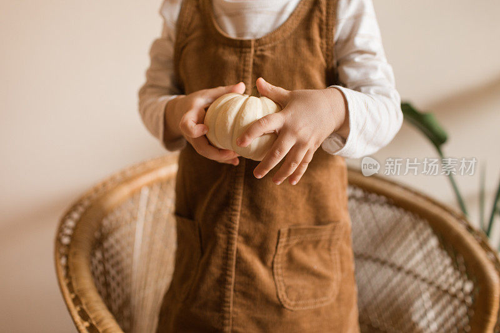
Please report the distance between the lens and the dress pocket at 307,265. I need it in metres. Around 0.64 metres
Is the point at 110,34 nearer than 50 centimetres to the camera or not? No
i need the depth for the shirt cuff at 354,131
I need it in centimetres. Around 53 centimetres
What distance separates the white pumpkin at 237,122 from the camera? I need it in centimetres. Around 48 centimetres
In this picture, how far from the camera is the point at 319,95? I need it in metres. Around 0.51 metres
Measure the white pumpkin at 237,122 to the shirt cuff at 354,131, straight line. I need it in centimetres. Around 13 centimetres
